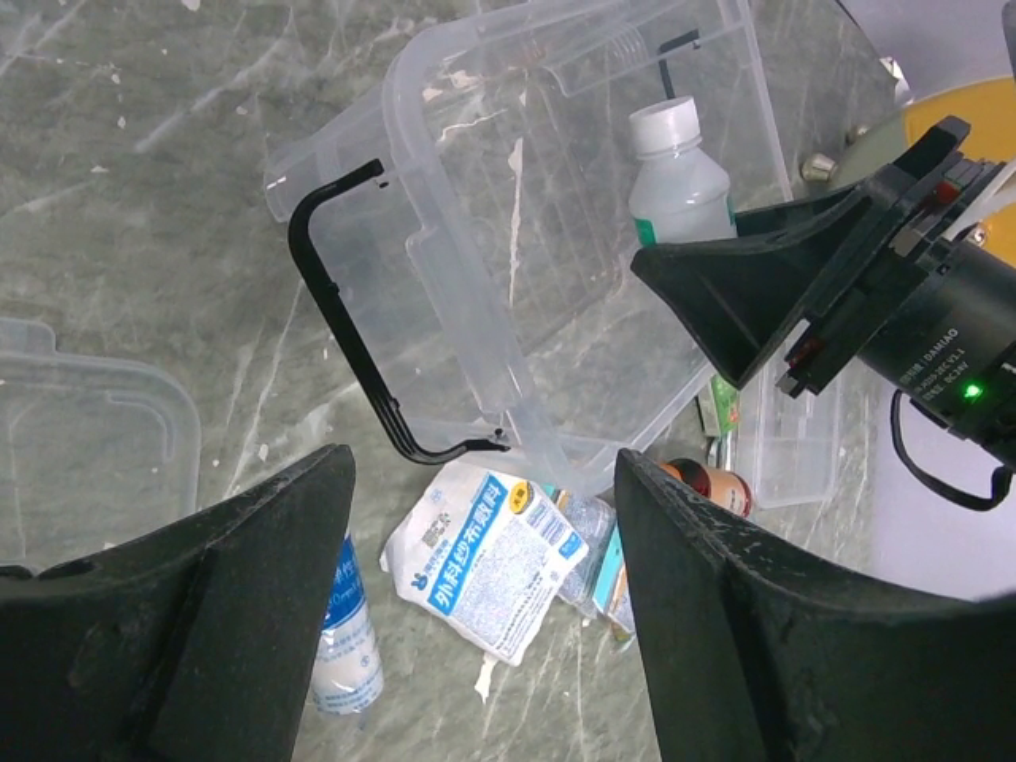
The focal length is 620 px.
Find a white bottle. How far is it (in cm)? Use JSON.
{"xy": [678, 205], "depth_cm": 27.3}
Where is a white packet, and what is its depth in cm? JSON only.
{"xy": [484, 548], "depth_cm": 32.7}
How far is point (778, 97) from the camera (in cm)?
56.8
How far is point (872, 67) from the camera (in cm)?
70.9
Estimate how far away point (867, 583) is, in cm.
7.3
